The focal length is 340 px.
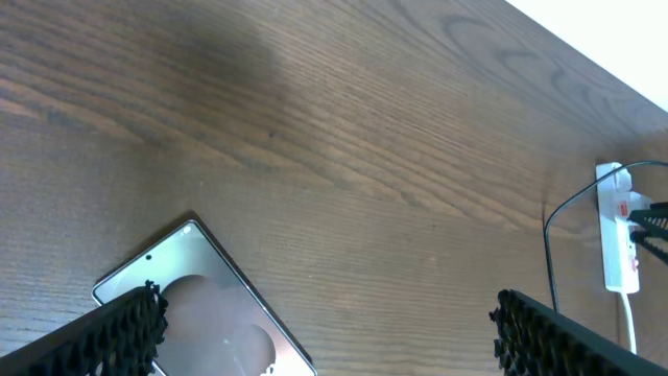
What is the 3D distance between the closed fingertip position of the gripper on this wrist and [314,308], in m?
0.21

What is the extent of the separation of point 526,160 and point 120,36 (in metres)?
0.50

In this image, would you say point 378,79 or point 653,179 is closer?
point 378,79

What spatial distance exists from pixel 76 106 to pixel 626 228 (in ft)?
2.36

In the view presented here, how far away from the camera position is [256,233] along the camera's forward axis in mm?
280

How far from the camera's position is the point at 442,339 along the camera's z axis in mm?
359

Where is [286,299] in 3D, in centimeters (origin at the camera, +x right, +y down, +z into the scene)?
(-4.2, 9.3, 28.4)

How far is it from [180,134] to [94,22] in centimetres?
9.8

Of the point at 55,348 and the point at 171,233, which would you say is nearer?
the point at 55,348

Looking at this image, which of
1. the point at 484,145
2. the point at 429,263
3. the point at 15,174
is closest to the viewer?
the point at 15,174

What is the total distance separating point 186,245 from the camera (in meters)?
0.24

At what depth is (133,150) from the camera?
245mm

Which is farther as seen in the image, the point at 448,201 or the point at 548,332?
the point at 448,201

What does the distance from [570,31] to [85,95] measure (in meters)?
0.71

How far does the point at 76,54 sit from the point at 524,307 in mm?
303

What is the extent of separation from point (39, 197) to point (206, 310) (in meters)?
0.13

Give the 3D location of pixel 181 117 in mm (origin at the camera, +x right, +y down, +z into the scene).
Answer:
(-122, -56, 265)

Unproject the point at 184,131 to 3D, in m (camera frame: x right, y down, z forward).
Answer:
(-0.119, -0.045, 0.264)

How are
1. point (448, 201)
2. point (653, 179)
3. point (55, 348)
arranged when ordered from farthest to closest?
point (653, 179) → point (448, 201) → point (55, 348)

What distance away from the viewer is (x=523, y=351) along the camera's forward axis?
0.08 m

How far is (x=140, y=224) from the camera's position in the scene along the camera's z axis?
0.24 metres

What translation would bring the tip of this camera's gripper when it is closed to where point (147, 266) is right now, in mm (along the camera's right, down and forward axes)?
(-128, 20, 135)

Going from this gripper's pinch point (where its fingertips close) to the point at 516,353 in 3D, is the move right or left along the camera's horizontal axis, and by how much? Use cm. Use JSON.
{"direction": "right", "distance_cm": 4.7}

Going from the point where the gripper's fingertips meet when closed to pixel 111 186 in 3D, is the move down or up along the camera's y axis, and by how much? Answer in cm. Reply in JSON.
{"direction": "up", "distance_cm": 3.5}

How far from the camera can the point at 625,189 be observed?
54.9 centimetres

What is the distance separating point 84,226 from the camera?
0.23 m

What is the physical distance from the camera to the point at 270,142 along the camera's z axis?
0.978 ft
